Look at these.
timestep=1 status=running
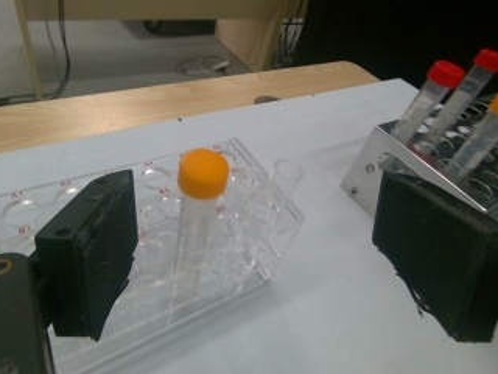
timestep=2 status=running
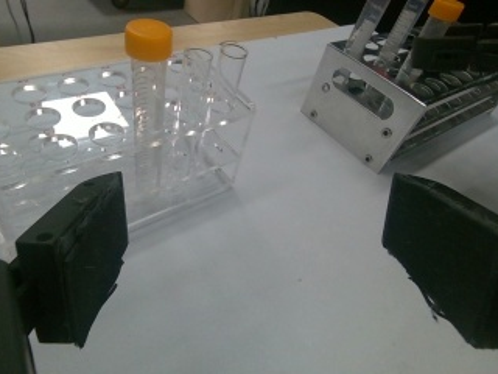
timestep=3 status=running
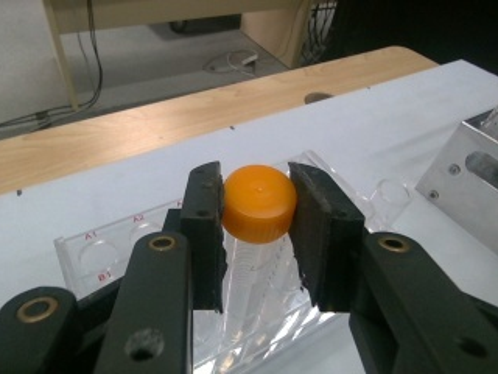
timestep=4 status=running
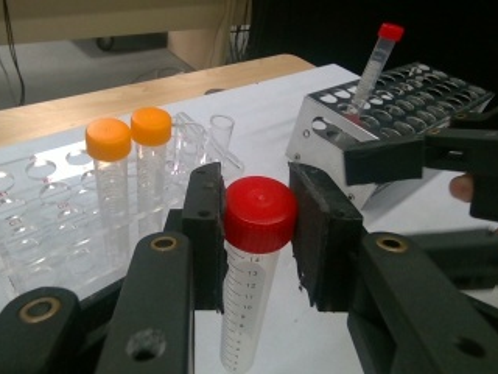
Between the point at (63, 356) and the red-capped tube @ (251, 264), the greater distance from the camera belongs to the red-capped tube @ (251, 264).
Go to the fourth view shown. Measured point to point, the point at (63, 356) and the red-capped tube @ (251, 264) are 6 cm apart.
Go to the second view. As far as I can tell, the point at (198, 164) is 24 cm from the camera.
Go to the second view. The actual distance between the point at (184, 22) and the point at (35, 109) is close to 219 cm.
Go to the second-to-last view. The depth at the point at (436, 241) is 28 cm.
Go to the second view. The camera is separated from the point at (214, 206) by 24 cm.
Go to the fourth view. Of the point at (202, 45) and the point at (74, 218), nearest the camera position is the point at (74, 218).
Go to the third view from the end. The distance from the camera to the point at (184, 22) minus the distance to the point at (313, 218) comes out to 183 cm.
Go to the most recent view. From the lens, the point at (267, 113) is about 45 cm away.
